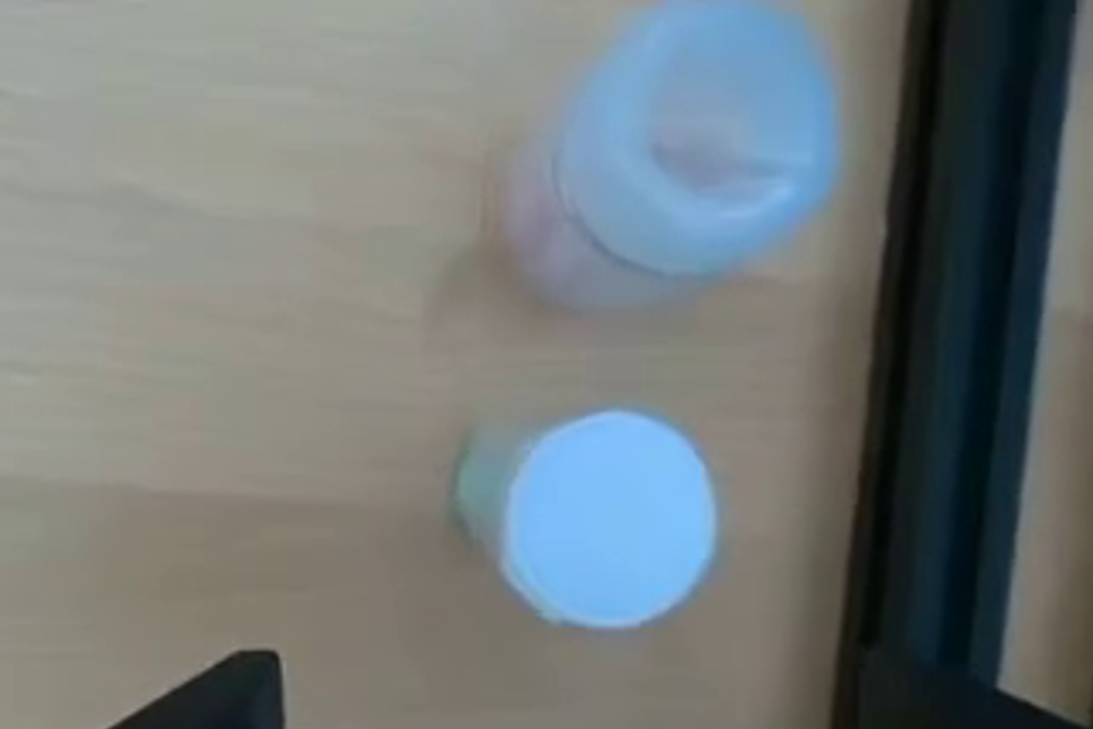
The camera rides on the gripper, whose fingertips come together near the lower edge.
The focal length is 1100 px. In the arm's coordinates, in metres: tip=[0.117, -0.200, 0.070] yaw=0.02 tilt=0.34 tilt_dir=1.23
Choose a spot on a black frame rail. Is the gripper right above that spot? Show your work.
Black frame rail: pixel (972, 417)
Going straight down, the gripper lands at: (478, 597)
Error right in the image ≈ 0.081 m
Error up in the image ≈ 0.031 m
Image right, in the arm's axes = (cos(yaw), sin(yaw)) = (cos(0.02), sin(0.02)) = (1.000, 0.020)
Image up, in the arm's axes = (-sin(yaw), cos(yaw)) = (-0.020, 1.000)
Move = error right × image right + error up × image up = 0.081 × (1.000, 0.020) + 0.031 × (-0.020, 1.000) = (0.080, 0.033) m
New position = tip + move = (0.117, -0.200) + (0.080, 0.033) = (0.197, -0.167) m
Length of the move = √(0.080² + 0.033²) = 0.087 m
Lined up (within 0.02 m)? 0.087 ≥ 0.02, so no
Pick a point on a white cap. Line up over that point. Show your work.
White cap: pixel (604, 519)
Going straight down, the gripper lands at: (478, 597)
Error right in the image ≈ 0.007 m
Error up in the image ≈ 0.017 m
Image right, in the arm's axes = (cos(yaw), sin(yaw)) = (cos(0.02), sin(0.02)) = (1.000, 0.020)
Image up, in the arm's axes = (-sin(yaw), cos(yaw)) = (-0.020, 1.000)
Move = error right × image right + error up × image up = 0.007 × (1.000, 0.020) + 0.017 × (-0.020, 1.000) = (0.007, 0.017) m
New position = tip + move = (0.117, -0.200) + (0.007, 0.017) = (0.124, -0.183) m
Length of the move = √(0.007² + 0.017²) = 0.018 m
Already lined up (within 0.02 m)? 0.018 < 0.02, so yes
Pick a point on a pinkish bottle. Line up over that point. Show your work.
Pinkish bottle: pixel (675, 154)
Going straight down, the gripper lands at: (478, 597)
Error right in the image ≈ 0.016 m
Error up in the image ≈ 0.061 m
Image right, in the arm's axes = (cos(yaw), sin(yaw)) = (cos(0.02), sin(0.02)) = (1.000, 0.020)
Image up, in the arm's axes = (-sin(yaw), cos(yaw)) = (-0.020, 1.000)
Move = error right × image right + error up × image up = 0.016 × (1.000, 0.020) + 0.061 × (-0.020, 1.000) = (0.015, 0.061) m
New position = tip + move = (0.117, -0.200) + (0.015, 0.061) = (0.132, -0.139) m
Length of the move = √(0.015² + 0.061²) = 0.063 m
Already lined up (within 0.02 m)? 0.063 ≥ 0.02, so no
